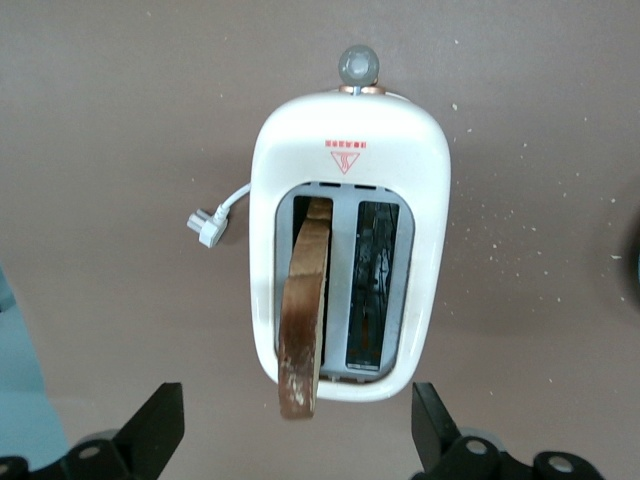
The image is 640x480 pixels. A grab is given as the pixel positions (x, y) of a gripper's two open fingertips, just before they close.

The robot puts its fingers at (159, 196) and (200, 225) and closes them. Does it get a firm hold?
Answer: No

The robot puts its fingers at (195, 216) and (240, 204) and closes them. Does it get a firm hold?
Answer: No

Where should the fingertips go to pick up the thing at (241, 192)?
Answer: [[196, 196], [239, 223]]

